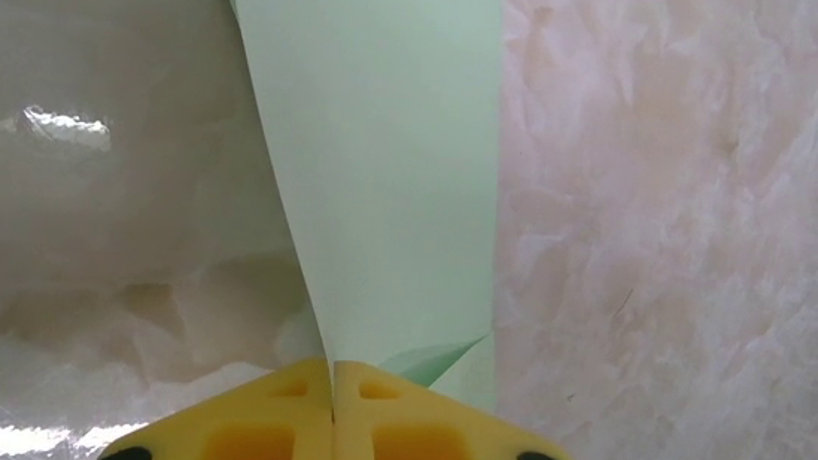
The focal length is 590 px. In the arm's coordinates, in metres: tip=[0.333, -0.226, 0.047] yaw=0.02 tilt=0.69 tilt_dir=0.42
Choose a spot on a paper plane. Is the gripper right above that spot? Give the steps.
Paper plane: pixel (371, 110)
Where the gripper would land: (233, 311)
Error right in the image ≈ 0.037 m
Error up in the image ≈ 0.039 m
Image right, in the arm's axes = (cos(yaw), sin(yaw)) = (cos(0.02), sin(0.02)) = (1.000, 0.020)
Image up, in the arm's axes = (-sin(yaw), cos(yaw)) = (-0.020, 1.000)
Move = error right × image right + error up × image up = 0.037 × (1.000, 0.020) + 0.039 × (-0.020, 1.000) = (0.036, 0.040) m
Goal = tip + move = (0.333, -0.226) + (0.036, 0.040) = (0.369, -0.186) m
Length of the move = √(0.036² + 0.040²) = 0.054 m
Lined up (within 0.02 m)? 0.054 ≥ 0.02, so no
